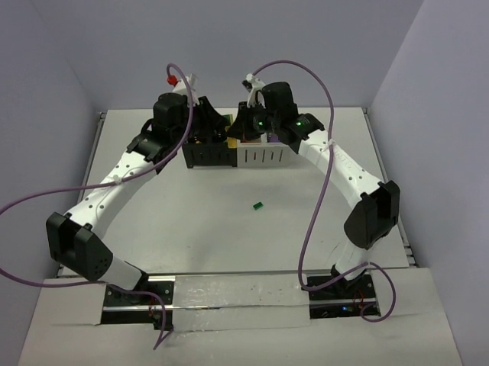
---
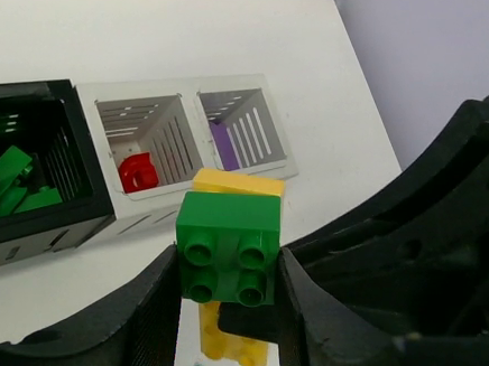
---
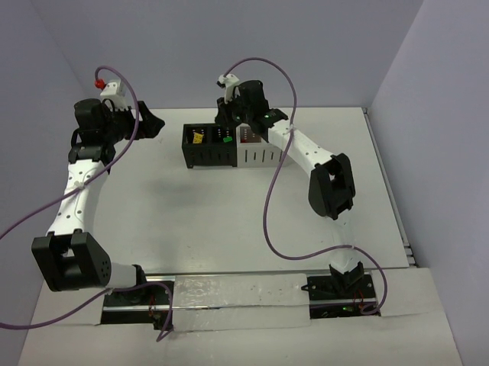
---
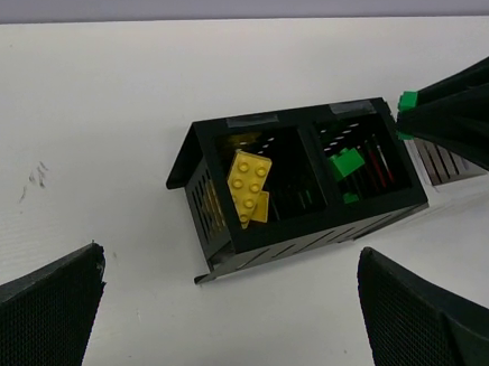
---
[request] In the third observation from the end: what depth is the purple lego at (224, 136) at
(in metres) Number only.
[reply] 0.482
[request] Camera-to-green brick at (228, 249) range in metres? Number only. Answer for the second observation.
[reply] 0.134
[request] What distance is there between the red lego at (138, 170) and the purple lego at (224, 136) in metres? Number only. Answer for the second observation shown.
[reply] 0.103
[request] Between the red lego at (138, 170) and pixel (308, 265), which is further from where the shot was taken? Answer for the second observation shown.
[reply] red lego at (138, 170)
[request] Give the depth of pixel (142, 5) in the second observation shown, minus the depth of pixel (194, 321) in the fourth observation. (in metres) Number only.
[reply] 0.145
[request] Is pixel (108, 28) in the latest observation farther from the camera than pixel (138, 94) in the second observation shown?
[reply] Yes.
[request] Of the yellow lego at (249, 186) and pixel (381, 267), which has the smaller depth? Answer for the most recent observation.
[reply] pixel (381, 267)
